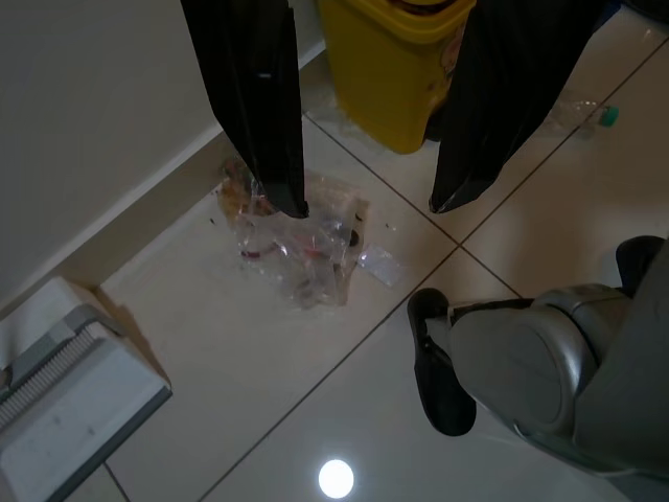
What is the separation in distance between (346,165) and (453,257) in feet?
0.76

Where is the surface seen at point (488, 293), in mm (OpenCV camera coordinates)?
(235, 46, 616)

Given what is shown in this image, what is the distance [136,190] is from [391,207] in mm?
383

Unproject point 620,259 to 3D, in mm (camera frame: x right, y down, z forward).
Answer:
(421, -3, 598)

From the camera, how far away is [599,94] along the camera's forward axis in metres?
0.71

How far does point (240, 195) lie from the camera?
0.66 m

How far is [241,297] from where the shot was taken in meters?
0.64

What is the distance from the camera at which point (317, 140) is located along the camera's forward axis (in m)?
0.72

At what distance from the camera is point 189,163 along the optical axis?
0.63 meters

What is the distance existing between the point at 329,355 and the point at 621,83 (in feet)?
2.22

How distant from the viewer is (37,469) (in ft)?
1.86

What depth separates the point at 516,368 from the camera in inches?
9.93

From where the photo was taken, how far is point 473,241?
642mm

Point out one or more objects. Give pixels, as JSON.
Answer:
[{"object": "yellow bin", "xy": [398, 51]}]

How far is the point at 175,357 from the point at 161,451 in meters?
0.13
